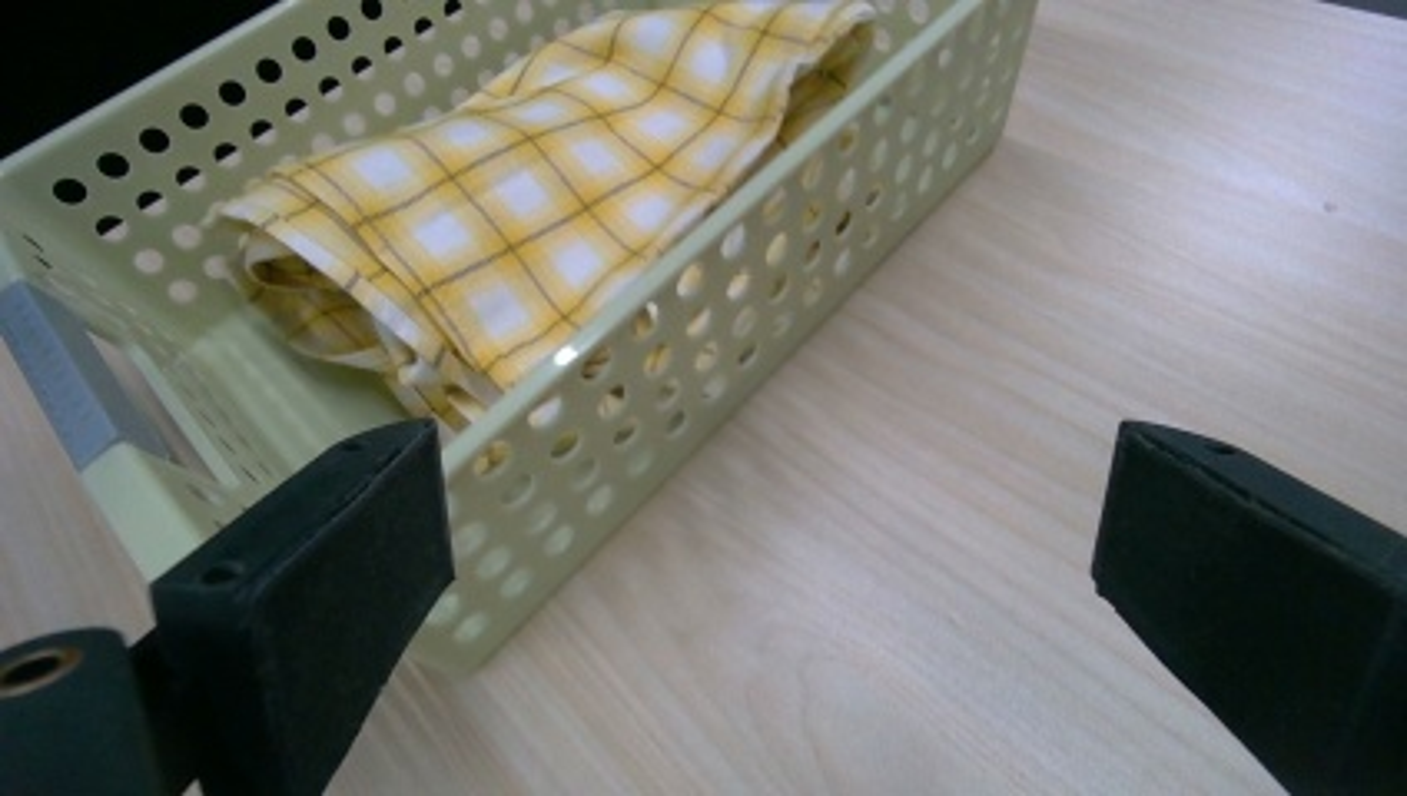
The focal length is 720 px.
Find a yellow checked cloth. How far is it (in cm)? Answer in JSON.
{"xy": [452, 237], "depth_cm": 21.8}
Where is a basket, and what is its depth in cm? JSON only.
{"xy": [194, 412], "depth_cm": 20.3}
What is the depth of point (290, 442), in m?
0.247
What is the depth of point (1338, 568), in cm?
6.3
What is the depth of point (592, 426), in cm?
16.9
